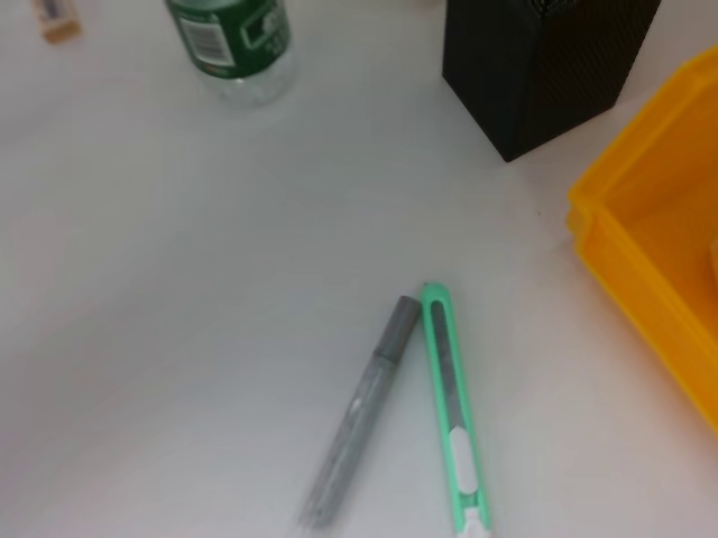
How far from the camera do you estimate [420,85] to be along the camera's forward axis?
15.65 inches

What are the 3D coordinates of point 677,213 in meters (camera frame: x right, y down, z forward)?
(0.158, -0.029, 0.350)

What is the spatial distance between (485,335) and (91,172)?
237 mm

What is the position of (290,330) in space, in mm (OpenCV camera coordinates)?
(-39, 30, 343)

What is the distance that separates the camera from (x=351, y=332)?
34.0 centimetres

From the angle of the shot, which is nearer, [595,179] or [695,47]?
[595,179]

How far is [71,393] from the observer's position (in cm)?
33.6

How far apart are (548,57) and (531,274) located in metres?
0.11

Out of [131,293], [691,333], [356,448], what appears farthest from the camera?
[131,293]

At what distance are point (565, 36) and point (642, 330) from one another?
131mm

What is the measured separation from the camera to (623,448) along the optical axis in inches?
12.22

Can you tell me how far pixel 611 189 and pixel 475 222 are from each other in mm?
84

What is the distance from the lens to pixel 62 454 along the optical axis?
1.068ft

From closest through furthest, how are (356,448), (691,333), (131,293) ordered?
1. (691,333)
2. (356,448)
3. (131,293)

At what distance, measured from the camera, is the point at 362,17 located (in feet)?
1.38

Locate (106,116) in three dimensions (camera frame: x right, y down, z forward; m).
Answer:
(-0.153, -0.090, 0.402)

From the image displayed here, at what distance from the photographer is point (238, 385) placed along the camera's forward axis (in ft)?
1.09

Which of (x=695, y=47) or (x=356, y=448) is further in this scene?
(x=695, y=47)

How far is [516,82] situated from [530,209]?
0.07 meters

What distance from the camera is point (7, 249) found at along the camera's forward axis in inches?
14.59

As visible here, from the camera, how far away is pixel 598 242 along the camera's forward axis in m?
0.30

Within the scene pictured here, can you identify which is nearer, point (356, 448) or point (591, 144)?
point (356, 448)

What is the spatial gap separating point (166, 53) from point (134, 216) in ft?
0.37
